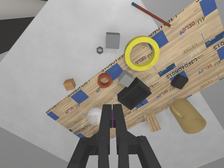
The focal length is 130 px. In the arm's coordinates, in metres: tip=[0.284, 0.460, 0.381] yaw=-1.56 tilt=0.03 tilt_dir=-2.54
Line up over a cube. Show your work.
Cube: at (112, 40)
Where the gripper would land: (109, 46)
Gap right in the picture ~ 0.010 m
Gap up in the picture ~ 0.025 m
Picture right, in the arm's axes = (cos(yaw), sin(yaw)) = (cos(-1.56), sin(-1.56)) = (0.011, -1.000)
Picture up, in the arm's axes = (-sin(yaw), cos(yaw)) = (1.000, 0.011)
Move = gap right * picture right + gap up * picture up = 0.010 * (0.011, -1.000) + 0.025 * (1.000, 0.011) = (0.025, -0.010) m
New position = tip + move = (0.284, 0.460) + (0.025, -0.010) = (0.309, 0.450) m
Distance to move = sqrt(0.025**2 + (-0.010)**2) = 0.027 m
Lined up to begin with (within 0.02 m)? 0.027 >= 0.02, so no
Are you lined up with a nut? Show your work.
Nut: at (98, 51)
Where the gripper would land: (109, 46)
Gap right in the picture ~ -0.034 m
Gap up in the picture ~ -0.014 m
Picture right, in the arm's axes = (cos(yaw), sin(yaw)) = (cos(-1.56), sin(-1.56)) = (0.011, -1.000)
Picture up, in the arm's axes = (-sin(yaw), cos(yaw)) = (1.000, 0.011)
Move = gap right * picture right + gap up * picture up = -0.034 * (0.011, -1.000) + (-0.014) * (1.000, 0.011) = (-0.014, 0.034) m
New position = tip + move = (0.284, 0.460) + (-0.014, 0.034) = (0.270, 0.494) m
Distance to move = sqrt((-0.014)**2 + 0.034**2) = 0.037 m
Lined up (within 0.02 m)? 0.037 >= 0.02, so no
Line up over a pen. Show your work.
Pen: at (151, 15)
Where the gripper would land: (109, 46)
Gap right in the picture ~ 0.117 m
Gap up in the picture ~ 0.084 m
Picture right, in the arm's axes = (cos(yaw), sin(yaw)) = (cos(-1.56), sin(-1.56)) = (0.011, -1.000)
Picture up, in the arm's axes = (-sin(yaw), cos(yaw)) = (1.000, 0.011)
Move = gap right * picture right + gap up * picture up = 0.117 * (0.011, -1.000) + 0.084 * (1.000, 0.011) = (0.085, -0.116) m
New position = tip + move = (0.284, 0.460) + (0.085, -0.116) = (0.369, 0.344) m
Distance to move = sqrt(0.085**2 + (-0.116)**2) = 0.144 m
Lined up to begin with (within 0.02 m)? 0.144 >= 0.02, so no
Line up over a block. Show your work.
Block: at (69, 84)
Where the gripper would land: (109, 46)
Gap right in the picture ~ -0.134 m
Gap up in the picture ~ -0.114 m
Picture right, in the arm's axes = (cos(yaw), sin(yaw)) = (cos(-1.56), sin(-1.56)) = (0.011, -1.000)
Picture up, in the arm's axes = (-sin(yaw), cos(yaw)) = (1.000, 0.011)
Move = gap right * picture right + gap up * picture up = -0.134 * (0.011, -1.000) + (-0.114) * (1.000, 0.011) = (-0.115, 0.133) m
New position = tip + move = (0.284, 0.460) + (-0.115, 0.133) = (0.169, 0.593) m
Distance to move = sqrt((-0.115)**2 + 0.133**2) = 0.176 m
Lined up to begin with (within 0.02 m)? 0.176 >= 0.02, so no
